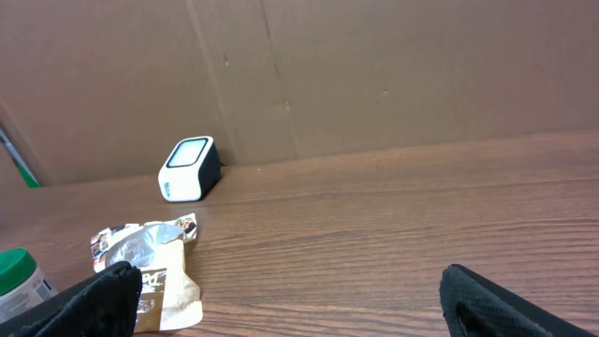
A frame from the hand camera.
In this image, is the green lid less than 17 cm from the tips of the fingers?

no

